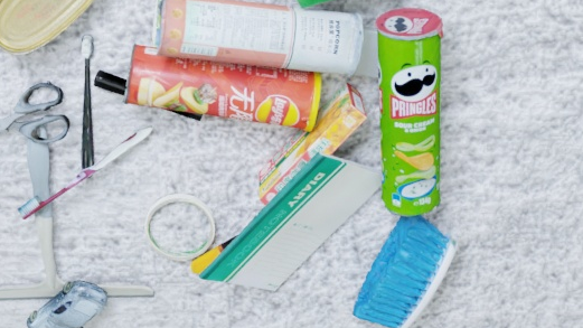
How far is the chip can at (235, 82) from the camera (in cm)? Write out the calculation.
Edge pixels: (129, 72), (320, 102)
True size across the line of sight: about 21.8 cm
Apparent size = sqrt((320 - 129)^2 + (102 - 72)^2) = 193 px
Focal length: about 1030 px
Depth = focal length * true size / apparent size = 1030 * 21.8 / 193 = 116.3 cm
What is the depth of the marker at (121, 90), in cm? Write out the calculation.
Edge pixels: (94, 77), (202, 117)
True size across the line of sight: about 13.4 cm
Apparent size = sqrt((202 - 94)^2 + (117 - 77)^2) = 115 px
Depth = focal length * true size / apparent size = 1030 * 13.4 / 115 = 120.0 cm
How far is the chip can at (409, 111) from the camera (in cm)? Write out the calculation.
Edge pixels: (408, 7), (408, 215)
True size across the line of sight: about 23.2 cm
Apparent size = 215 - 7 = 208 px
Depth = focal length * true size / apparent size = 1030 * 23.2 / 208 = 114.9 cm
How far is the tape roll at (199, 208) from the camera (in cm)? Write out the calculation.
Edge pixels: (144, 227), (216, 227)
True size across the line of sight: about 8.7 cm
Apparent size = 216 - 144 = 72 px
Depth = focal length * true size / apparent size = 1030 * 8.7 / 72 = 124.5 cm
